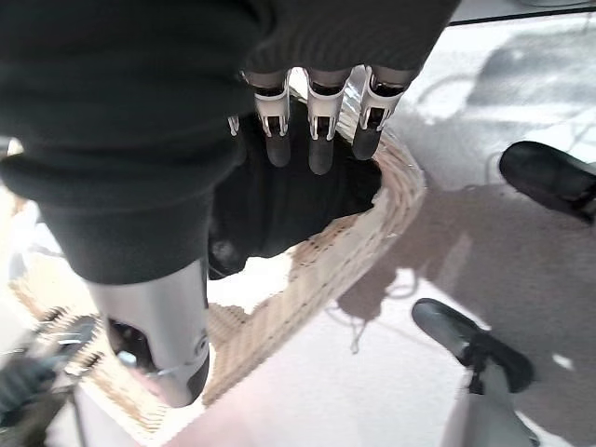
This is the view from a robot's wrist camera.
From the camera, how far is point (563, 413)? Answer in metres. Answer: About 0.492 m.
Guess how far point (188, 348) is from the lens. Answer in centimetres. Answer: About 10.0 cm.
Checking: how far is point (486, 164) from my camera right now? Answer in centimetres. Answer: About 52.3 cm.
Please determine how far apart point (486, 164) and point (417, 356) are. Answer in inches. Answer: About 15.6 in.
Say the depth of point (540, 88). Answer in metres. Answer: About 0.484 m.
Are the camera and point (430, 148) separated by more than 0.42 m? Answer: Yes.
